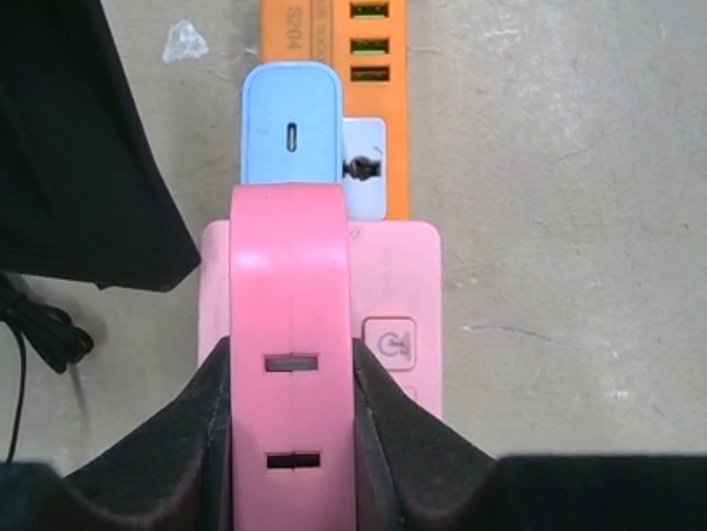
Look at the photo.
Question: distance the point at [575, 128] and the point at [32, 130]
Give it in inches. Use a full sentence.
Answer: distance from the point at [575, 128] to the point at [32, 130] is roughly 8 in

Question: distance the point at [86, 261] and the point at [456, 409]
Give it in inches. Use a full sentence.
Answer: distance from the point at [86, 261] to the point at [456, 409] is roughly 6 in

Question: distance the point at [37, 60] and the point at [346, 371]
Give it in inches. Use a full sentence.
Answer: distance from the point at [37, 60] to the point at [346, 371] is roughly 3 in

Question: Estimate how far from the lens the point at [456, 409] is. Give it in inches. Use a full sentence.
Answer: Seen from the camera, the point at [456, 409] lies at a depth of 11 in.

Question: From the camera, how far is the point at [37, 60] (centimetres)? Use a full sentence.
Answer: The camera is separated from the point at [37, 60] by 14 cm.

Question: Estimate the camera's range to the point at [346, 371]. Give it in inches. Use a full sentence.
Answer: From the lens, the point at [346, 371] is about 4 in away.

